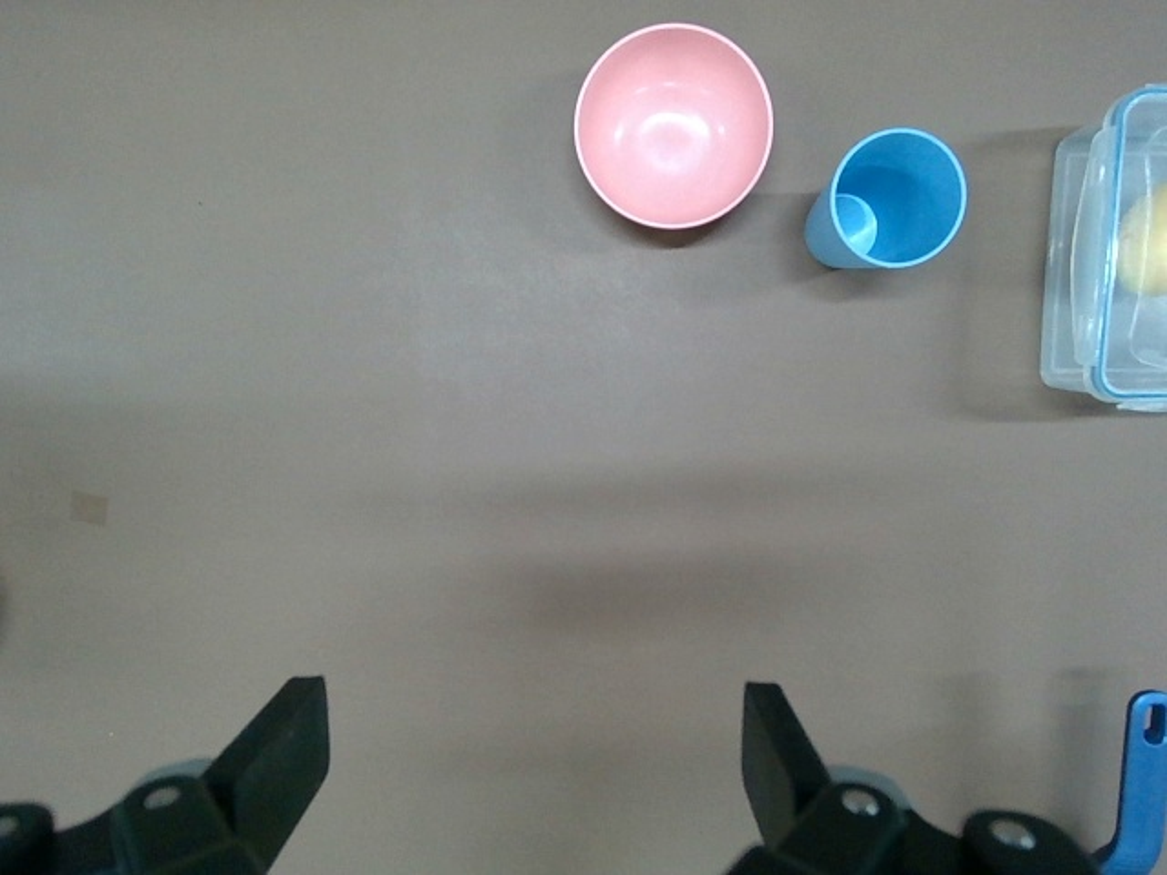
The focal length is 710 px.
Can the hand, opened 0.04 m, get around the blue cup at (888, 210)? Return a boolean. False
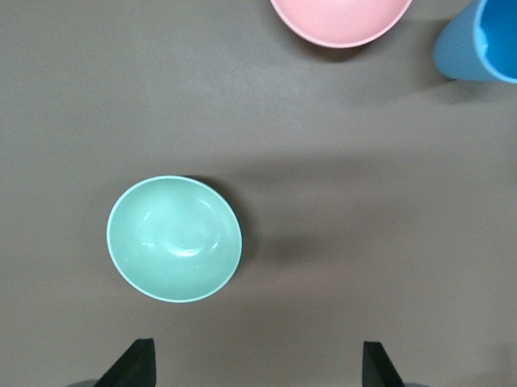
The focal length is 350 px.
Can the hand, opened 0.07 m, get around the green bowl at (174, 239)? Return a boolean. False
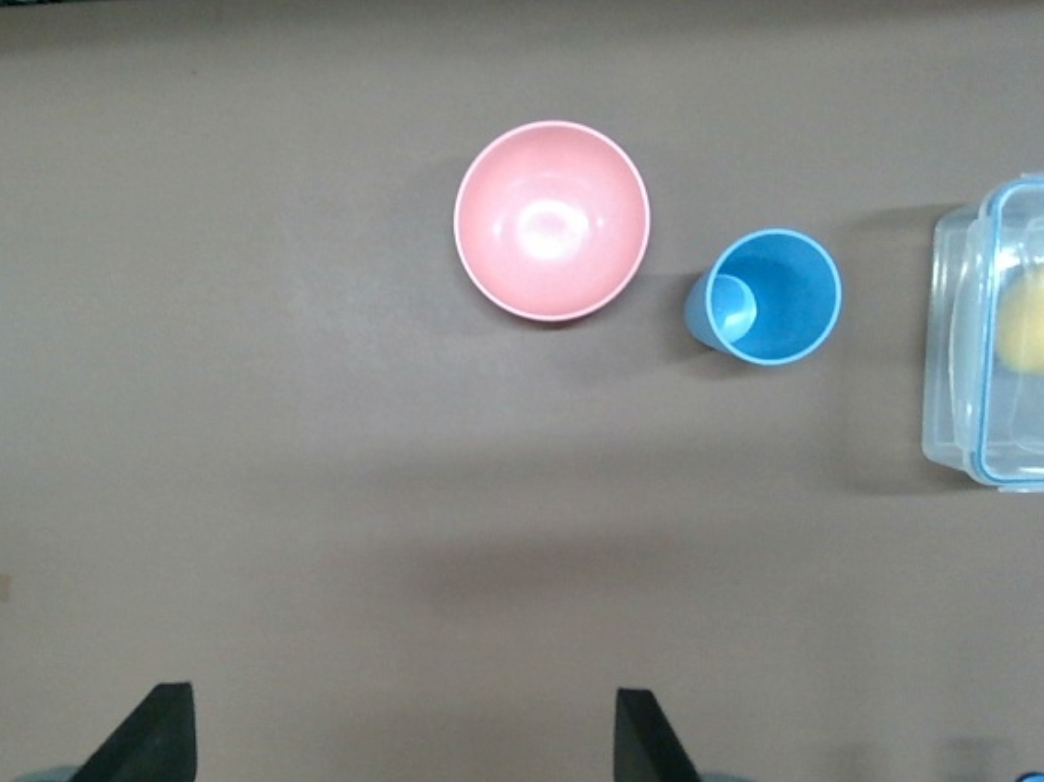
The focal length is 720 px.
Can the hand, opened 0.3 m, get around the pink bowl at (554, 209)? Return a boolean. True
